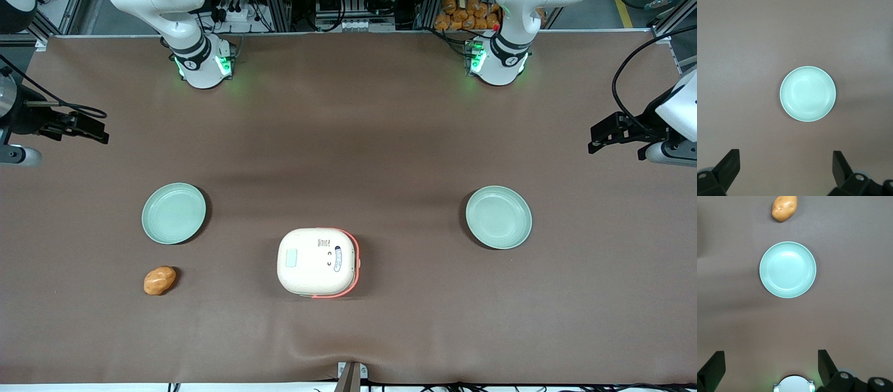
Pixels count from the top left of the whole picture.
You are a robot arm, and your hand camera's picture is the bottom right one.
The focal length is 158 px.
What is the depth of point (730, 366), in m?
0.68
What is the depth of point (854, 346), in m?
0.66
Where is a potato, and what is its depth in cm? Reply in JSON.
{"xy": [784, 207], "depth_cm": 46.5}
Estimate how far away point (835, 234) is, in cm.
53.5
